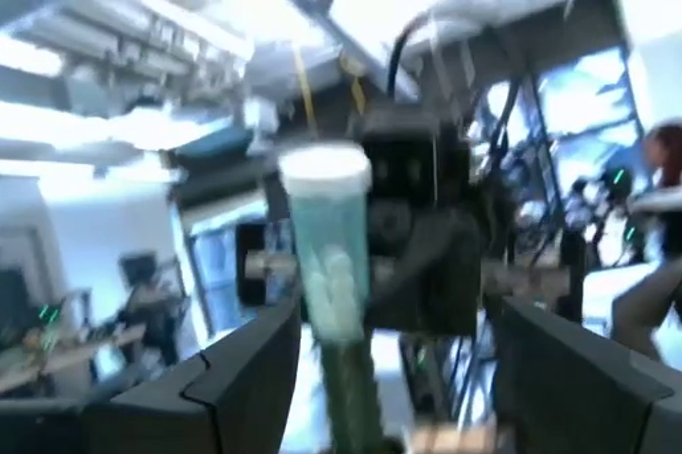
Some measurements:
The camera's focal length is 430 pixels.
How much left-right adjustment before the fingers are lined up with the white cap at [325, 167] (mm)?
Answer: Left: 20 mm.
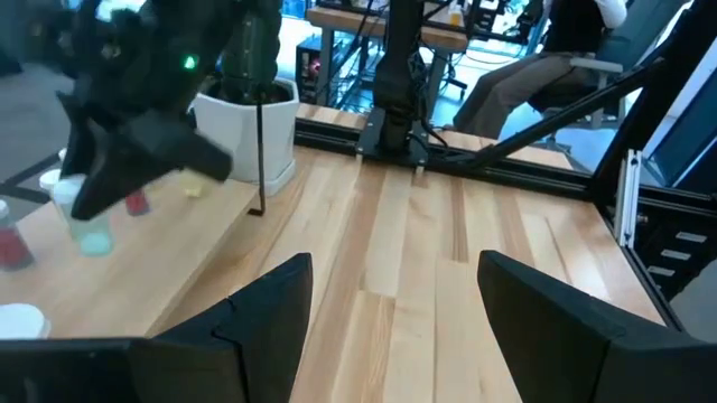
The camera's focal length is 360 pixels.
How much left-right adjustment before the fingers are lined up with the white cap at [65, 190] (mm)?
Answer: Left: 217 mm.
